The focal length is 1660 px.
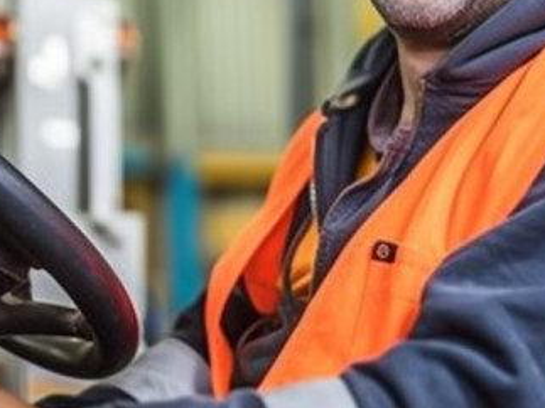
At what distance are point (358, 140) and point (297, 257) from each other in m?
0.17

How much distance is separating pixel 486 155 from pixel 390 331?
0.21 m

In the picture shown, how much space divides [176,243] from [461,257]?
11.4 metres

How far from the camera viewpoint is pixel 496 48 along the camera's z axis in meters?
1.78

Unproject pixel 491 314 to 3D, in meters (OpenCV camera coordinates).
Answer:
(0.19, 0.10, 1.44)

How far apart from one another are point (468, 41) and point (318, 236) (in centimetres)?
33

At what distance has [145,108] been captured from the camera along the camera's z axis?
46.3 feet

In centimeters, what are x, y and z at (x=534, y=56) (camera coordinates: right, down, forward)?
(28, -16, 177)

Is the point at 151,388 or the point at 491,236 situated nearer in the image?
the point at 491,236

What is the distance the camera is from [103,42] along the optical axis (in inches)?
179

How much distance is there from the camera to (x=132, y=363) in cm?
215

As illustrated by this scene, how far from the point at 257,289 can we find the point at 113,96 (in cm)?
250

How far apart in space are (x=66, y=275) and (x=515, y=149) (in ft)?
1.62

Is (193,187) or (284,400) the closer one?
(284,400)

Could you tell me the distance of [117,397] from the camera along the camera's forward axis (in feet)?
6.94

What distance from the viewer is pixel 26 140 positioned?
4373 mm

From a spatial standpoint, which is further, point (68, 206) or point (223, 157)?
point (223, 157)

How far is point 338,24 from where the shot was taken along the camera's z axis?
568 inches

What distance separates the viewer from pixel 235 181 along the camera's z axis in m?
14.2

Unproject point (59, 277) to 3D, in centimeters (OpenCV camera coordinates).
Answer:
(-22, 8, 177)

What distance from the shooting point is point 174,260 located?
12.8m

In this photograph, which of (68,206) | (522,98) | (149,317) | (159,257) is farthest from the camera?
(159,257)

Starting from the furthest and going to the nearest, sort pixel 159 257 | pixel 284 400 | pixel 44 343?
pixel 159 257 → pixel 44 343 → pixel 284 400
